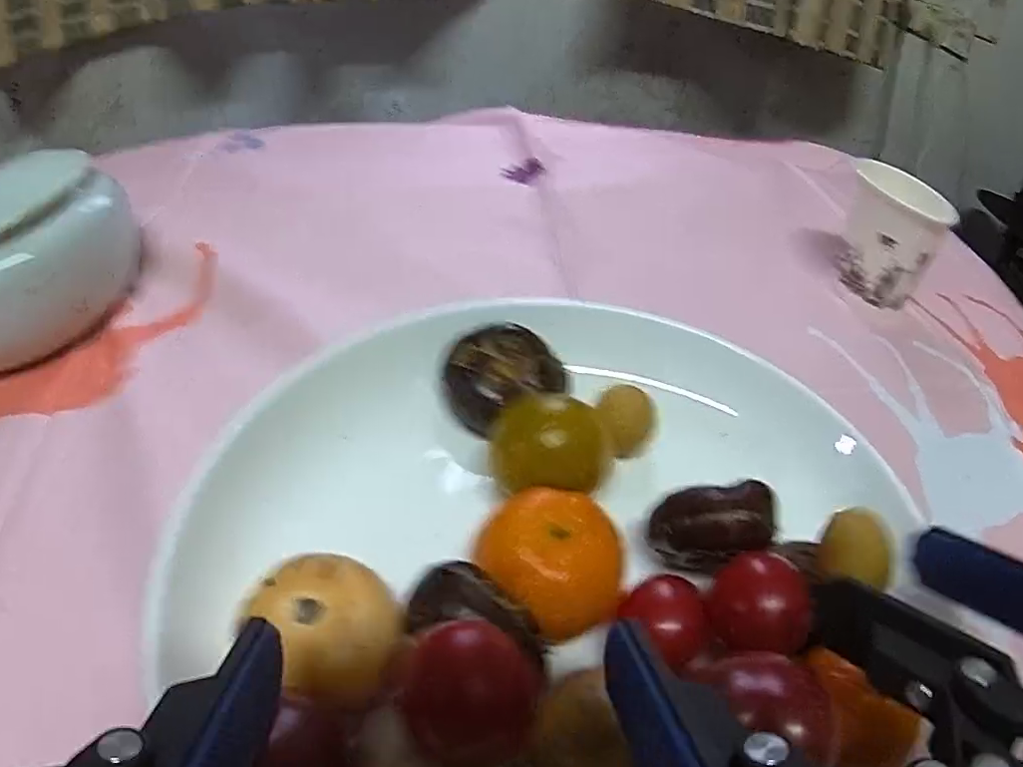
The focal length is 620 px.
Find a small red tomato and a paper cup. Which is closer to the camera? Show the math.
Small red tomato: pixel (467, 691), depth ≈ 11.8 cm
Paper cup: pixel (898, 223), depth ≈ 25.3 cm
Compare the depths: 11.8 < 25.3
Closer: small red tomato
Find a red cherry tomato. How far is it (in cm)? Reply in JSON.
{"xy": [666, 606], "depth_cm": 15.8}
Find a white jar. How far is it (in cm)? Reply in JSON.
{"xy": [29, 255], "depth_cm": 23.3}
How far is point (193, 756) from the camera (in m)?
0.07
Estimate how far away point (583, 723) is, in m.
0.13
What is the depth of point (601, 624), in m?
0.17
